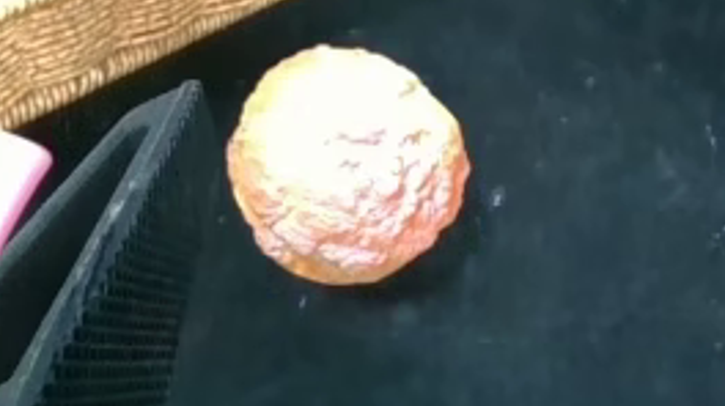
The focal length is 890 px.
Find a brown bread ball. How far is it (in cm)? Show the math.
Location: (350, 157)
Edges: (260, 84), (425, 249)
Size in pixels = sqrt((425 - 260)^2 + (249 - 84)^2) = 233 px
True size: about 7.1 cm
Distance = focal length * true size / size in pixels = 890 * 7.1 / 233 = 27.1 cm
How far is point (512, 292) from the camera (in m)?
0.305
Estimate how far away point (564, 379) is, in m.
0.295
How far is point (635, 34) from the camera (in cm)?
37.5
